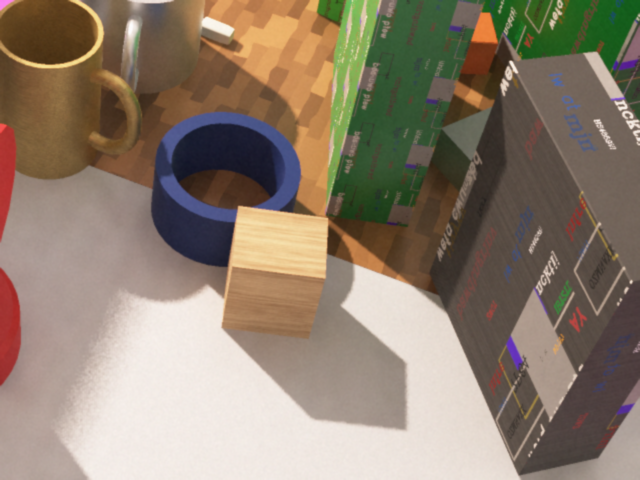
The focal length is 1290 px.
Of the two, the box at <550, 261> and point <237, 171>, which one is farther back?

point <237, 171>

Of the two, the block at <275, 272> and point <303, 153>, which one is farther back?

point <303, 153>

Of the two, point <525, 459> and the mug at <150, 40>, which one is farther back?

mug at <150, 40>

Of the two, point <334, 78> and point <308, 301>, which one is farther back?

point <334, 78>

